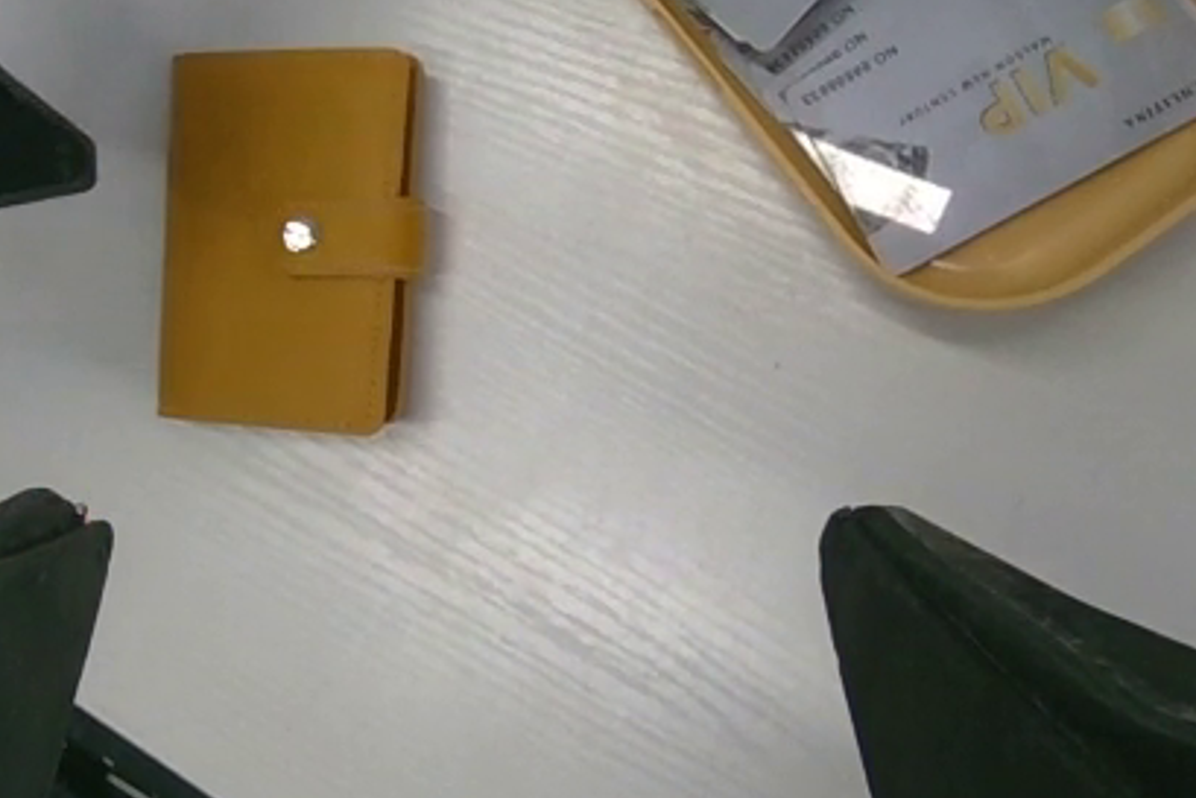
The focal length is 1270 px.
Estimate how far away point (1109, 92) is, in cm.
28.9
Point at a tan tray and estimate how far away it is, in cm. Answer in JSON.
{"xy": [1147, 191], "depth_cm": 28.8}
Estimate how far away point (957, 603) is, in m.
0.107
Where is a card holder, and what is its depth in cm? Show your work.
Pixel: (293, 244)
Edge pixels: (287, 428), (303, 52)
Apparent size = √((303 - 287)² + (428 - 52)²) = 376 px
Real size ≈ 10.3 cm
Distance from the camera = focal length · real size / apparent size = 1270 · 10.3 / 376 = 34.8 cm
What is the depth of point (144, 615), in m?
0.379
